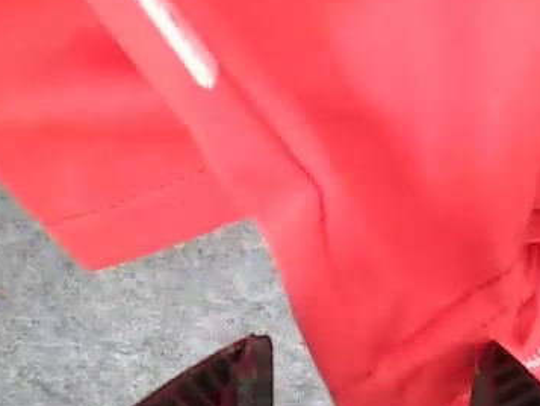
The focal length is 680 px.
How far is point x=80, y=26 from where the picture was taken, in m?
0.163 meters.
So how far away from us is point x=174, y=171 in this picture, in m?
0.179 meters.
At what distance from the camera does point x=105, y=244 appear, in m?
0.190 meters.
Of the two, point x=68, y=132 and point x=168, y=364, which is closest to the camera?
Point x=68, y=132.
